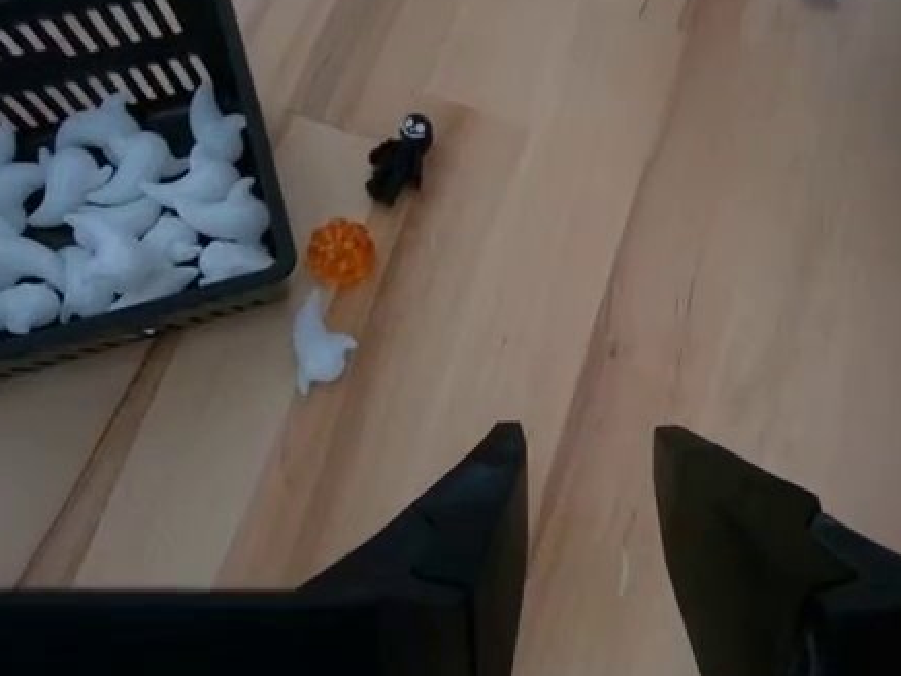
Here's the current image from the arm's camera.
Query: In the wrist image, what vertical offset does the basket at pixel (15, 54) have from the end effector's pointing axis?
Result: 7 cm up.
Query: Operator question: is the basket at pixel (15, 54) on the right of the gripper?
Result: No.
